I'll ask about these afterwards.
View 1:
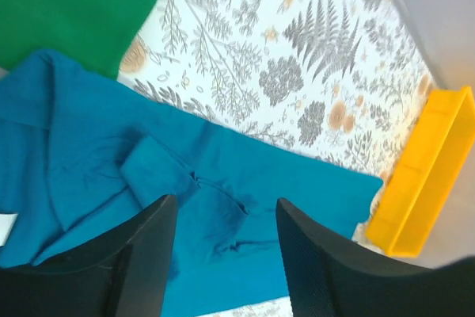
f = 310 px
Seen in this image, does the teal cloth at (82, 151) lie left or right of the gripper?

left

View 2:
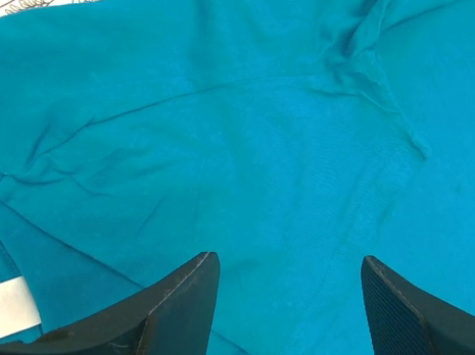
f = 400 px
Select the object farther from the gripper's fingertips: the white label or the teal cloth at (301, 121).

the white label

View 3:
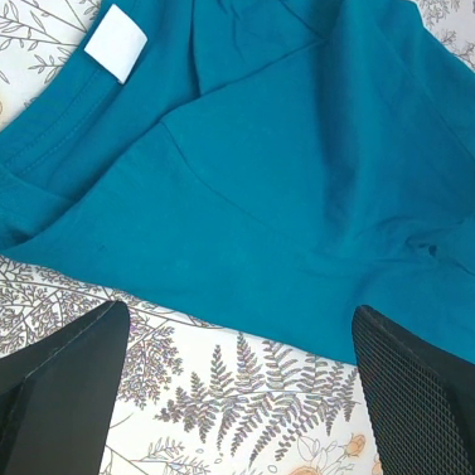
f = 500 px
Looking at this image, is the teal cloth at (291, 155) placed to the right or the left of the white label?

right

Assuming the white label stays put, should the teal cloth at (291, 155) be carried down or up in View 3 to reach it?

up

